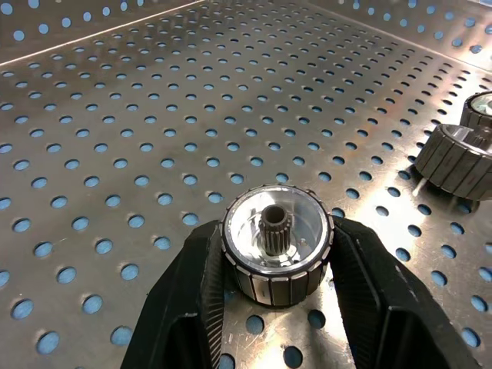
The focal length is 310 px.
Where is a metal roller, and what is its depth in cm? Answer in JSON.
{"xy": [455, 157], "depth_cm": 13.8}
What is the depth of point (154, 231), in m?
0.128
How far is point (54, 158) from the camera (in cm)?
14.9
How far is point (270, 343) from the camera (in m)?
0.100
